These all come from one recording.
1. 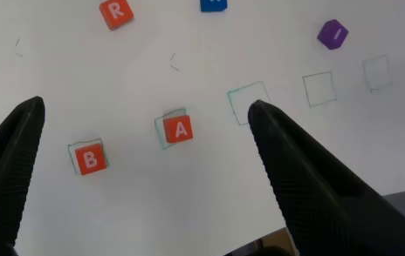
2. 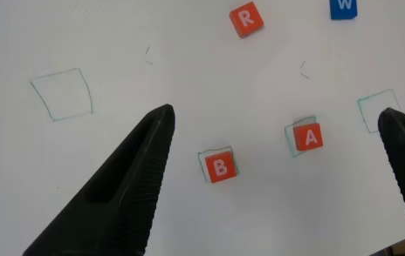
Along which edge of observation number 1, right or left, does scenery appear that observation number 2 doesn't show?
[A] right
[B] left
A
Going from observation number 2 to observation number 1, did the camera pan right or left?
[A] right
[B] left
A
